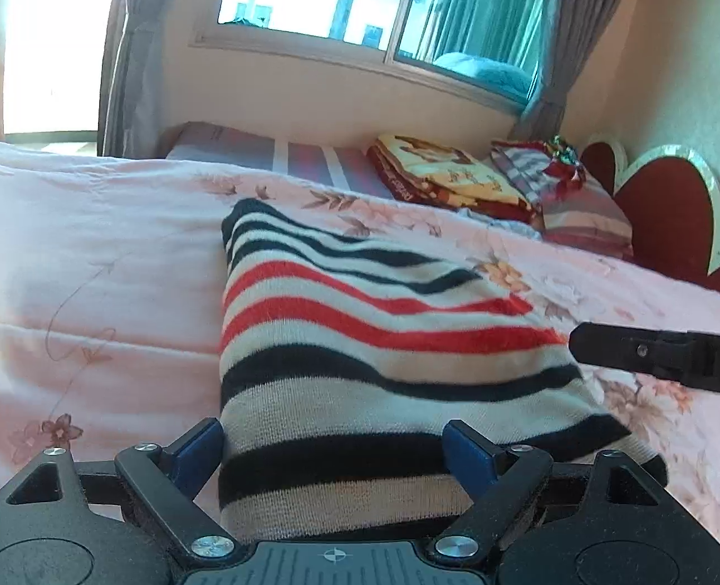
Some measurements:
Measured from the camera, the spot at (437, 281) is 292 millimetres away.
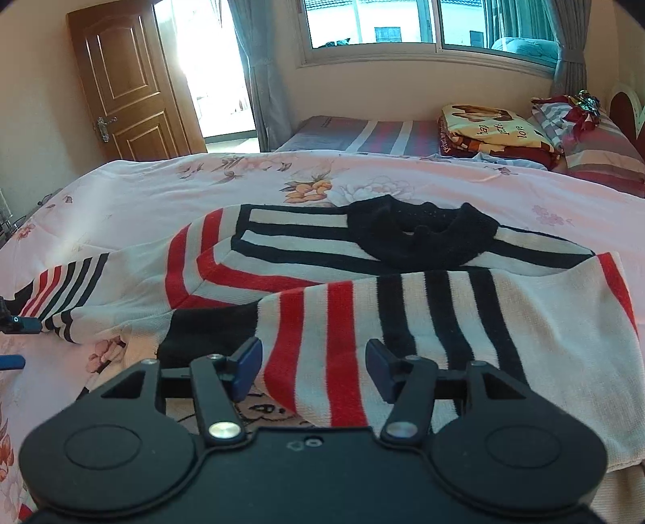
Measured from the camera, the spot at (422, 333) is 193 millimetres away.
